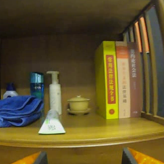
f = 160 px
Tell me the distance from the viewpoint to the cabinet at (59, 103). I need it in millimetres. Around 602 mm.
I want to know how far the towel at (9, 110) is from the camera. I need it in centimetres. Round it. The towel at (9, 110) sits about 39 cm away.
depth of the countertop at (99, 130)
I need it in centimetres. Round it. Somewhere near 36 cm.
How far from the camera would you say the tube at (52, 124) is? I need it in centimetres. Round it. 36 cm or so.
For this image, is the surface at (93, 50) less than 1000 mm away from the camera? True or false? true
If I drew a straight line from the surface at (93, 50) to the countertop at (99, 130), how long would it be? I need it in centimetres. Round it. My estimate is 41 cm.
